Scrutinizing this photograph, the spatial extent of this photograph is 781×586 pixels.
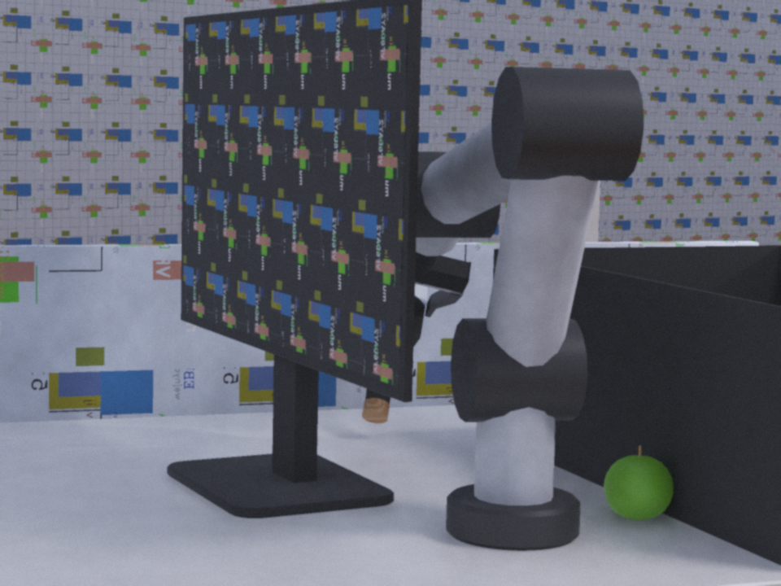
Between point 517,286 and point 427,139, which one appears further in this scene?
point 427,139

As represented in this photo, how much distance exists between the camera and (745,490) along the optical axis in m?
1.46

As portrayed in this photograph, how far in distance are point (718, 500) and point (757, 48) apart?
4.88 metres

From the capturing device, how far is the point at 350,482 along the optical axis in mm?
1645

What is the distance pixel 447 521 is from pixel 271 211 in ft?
1.19

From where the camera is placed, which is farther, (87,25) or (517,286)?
(87,25)

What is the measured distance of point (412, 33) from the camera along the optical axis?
4.475 feet

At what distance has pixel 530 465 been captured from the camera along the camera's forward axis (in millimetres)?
1459

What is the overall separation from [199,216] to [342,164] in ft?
1.21

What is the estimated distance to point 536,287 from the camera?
1395mm

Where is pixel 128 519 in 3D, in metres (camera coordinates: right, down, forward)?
(-0.240, 0.208, 1.519)

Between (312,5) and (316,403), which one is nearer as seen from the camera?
(312,5)

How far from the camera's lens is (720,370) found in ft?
4.90

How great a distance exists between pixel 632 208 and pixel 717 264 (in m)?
3.85

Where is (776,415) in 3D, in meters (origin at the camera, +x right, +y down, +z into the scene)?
(0.330, 0.105, 1.417)

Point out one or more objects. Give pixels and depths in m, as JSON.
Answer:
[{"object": "monitor", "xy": [302, 225], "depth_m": 1.573}]

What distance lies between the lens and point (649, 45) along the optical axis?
580.9 centimetres

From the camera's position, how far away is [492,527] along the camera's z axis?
1442 mm
